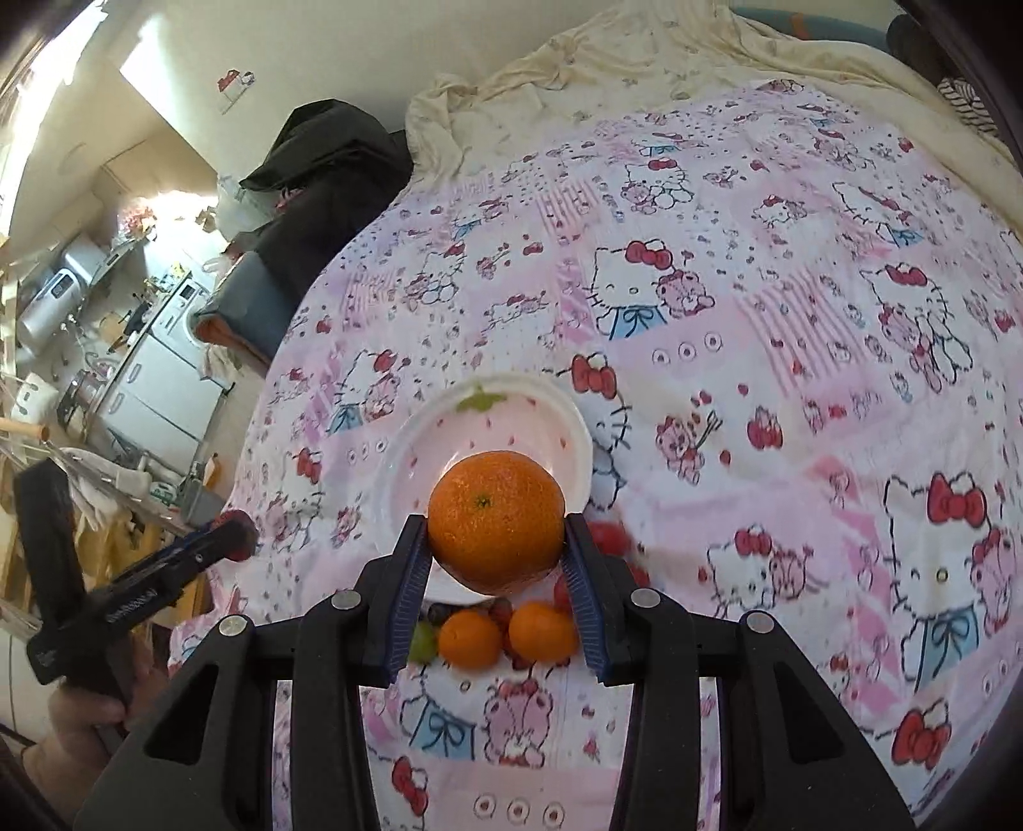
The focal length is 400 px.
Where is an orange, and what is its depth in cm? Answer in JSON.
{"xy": [495, 514], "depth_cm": 10.5}
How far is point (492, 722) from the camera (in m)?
0.199
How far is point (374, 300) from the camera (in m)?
0.547
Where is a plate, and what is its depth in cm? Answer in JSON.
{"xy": [509, 411], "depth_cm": 34.8}
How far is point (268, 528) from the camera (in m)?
0.410
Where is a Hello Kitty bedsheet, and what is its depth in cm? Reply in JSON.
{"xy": [775, 312], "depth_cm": 24.1}
